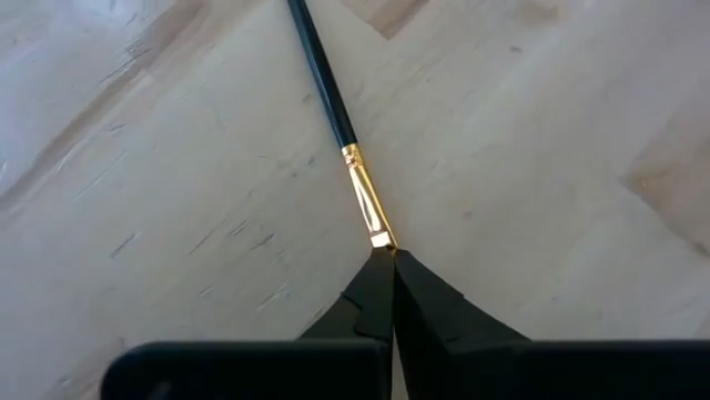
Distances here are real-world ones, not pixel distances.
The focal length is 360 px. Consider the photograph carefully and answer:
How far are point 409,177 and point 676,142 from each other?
0.241ft

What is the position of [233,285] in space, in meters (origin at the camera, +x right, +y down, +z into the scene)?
(-0.034, 0.022, 0.098)

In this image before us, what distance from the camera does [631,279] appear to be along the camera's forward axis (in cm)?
9.4

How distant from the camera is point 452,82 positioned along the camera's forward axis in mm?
102

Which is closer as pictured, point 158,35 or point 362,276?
point 362,276

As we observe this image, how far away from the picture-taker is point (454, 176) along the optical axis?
9.9cm

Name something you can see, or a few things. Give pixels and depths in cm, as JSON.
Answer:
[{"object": "paintbrush", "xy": [334, 111], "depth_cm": 10.4}]

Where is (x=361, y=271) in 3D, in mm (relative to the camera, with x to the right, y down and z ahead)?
(1, 17, 90)

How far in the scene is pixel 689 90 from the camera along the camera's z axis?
0.10m

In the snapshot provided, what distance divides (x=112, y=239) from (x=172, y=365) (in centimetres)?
8.3

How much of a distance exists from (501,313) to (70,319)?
4.63 inches

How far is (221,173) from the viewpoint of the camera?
0.333ft

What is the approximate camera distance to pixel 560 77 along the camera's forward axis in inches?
3.96

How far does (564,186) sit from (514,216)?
1.6 cm

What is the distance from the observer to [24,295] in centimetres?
10.0

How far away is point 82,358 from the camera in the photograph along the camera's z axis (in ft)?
0.32
